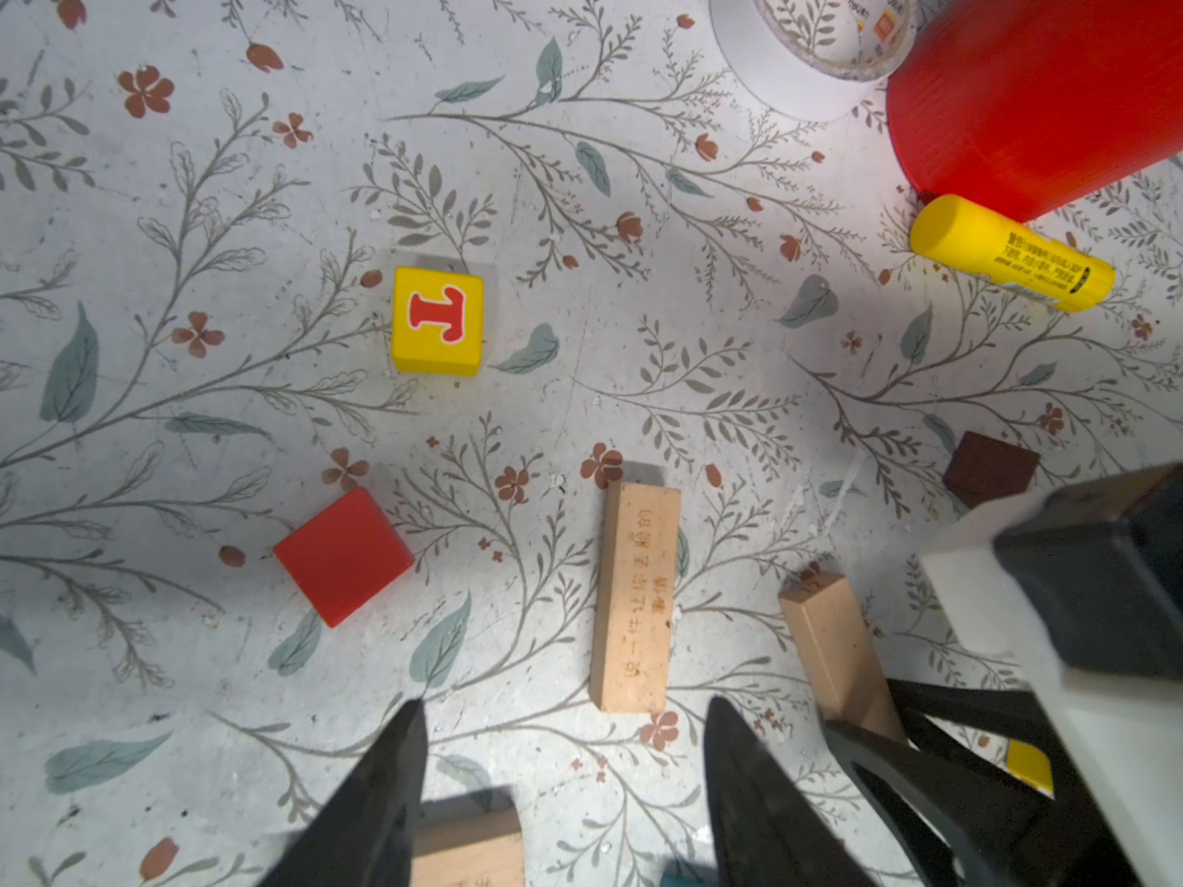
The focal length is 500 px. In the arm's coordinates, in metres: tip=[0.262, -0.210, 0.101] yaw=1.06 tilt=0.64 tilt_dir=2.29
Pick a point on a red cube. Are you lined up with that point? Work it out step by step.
Red cube: at (344, 556)
Where the gripper would land, going straight down: (498, 629)
Error right in the image: about -0.051 m
Error up in the image: about 0.027 m
Image right, in the arm's axes = (cos(yaw), sin(yaw)) = (cos(1.06), sin(1.06)) = (0.489, 0.872)
Image up, in the arm's axes = (-sin(yaw), cos(yaw)) = (-0.872, 0.489)
Move = error right * image right + error up * image up = -0.051 * (0.489, 0.872) + 0.027 * (-0.872, 0.489) = (-0.048, -0.031) m
New position = tip + move = (0.262, -0.210) + (-0.048, -0.031) = (0.214, -0.241) m
Length of the move = sqrt((-0.048)^2 + (-0.031)^2) = 0.057 m
Lined up (within 0.02 m)? 0.057 >= 0.02, so no
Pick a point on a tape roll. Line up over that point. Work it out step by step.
Tape roll: at (846, 50)
Where the gripper would land, going straight down: (498, 629)
Error right in the image: about 0.167 m
Error up in the image: about 0.251 m
Image right, in the arm's axes = (cos(yaw), sin(yaw)) = (cos(1.06), sin(1.06)) = (0.489, 0.872)
Image up, in the arm's axes = (-sin(yaw), cos(yaw)) = (-0.872, 0.489)
Move = error right * image right + error up * image up = 0.167 * (0.489, 0.872) + 0.251 * (-0.872, 0.489) = (-0.137, 0.268) m
New position = tip + move = (0.262, -0.210) + (-0.137, 0.268) = (0.125, 0.058) m
Length of the move = sqrt((-0.137)^2 + 0.268^2) = 0.301 m
Already lined up (within 0.02 m)? 0.301 >= 0.02, so no
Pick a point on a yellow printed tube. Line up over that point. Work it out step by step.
Yellow printed tube: at (965, 235)
Where the gripper would land, going straight down: (498, 629)
Error right in the image: about 0.203 m
Error up in the image: about 0.154 m
Image right, in the arm's axes = (cos(yaw), sin(yaw)) = (cos(1.06), sin(1.06)) = (0.489, 0.872)
Image up, in the arm's axes = (-sin(yaw), cos(yaw)) = (-0.872, 0.489)
Move = error right * image right + error up * image up = 0.203 * (0.489, 0.872) + 0.154 * (-0.872, 0.489) = (-0.035, 0.252) m
New position = tip + move = (0.262, -0.210) + (-0.035, 0.252) = (0.227, 0.042) m
Length of the move = sqrt((-0.035)^2 + 0.252^2) = 0.254 m
Already lined up (within 0.02 m)? 0.254 >= 0.02, so no
